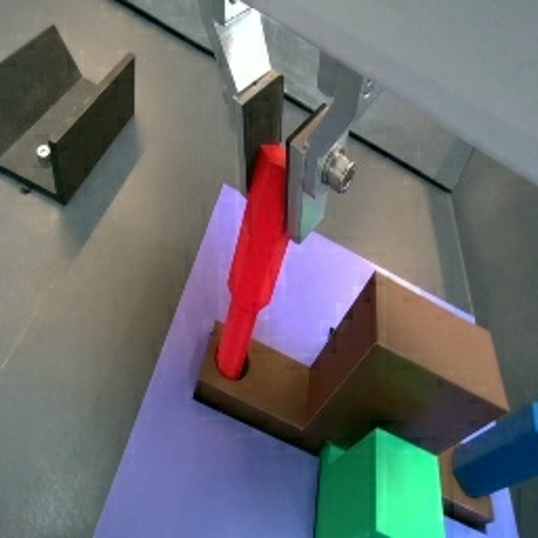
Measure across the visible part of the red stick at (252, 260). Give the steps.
True size ≈ 2.2 cm
Edges: (233, 256), (278, 267)
Apparent size = sqrt((278 - 233)^2 + (267 - 256)^2) = 46 px
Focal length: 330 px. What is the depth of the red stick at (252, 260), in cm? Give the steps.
Distance from the camera = focal length * true size / apparent size = 330 * 2.2 / 46 = 15.8 cm
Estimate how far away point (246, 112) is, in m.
0.12
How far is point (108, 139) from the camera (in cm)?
30.7
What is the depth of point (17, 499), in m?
0.18
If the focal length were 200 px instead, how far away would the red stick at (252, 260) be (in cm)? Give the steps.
Distance from the camera = focal length * true size / apparent size = 200 * 2.2 / 46 = 9.6 cm
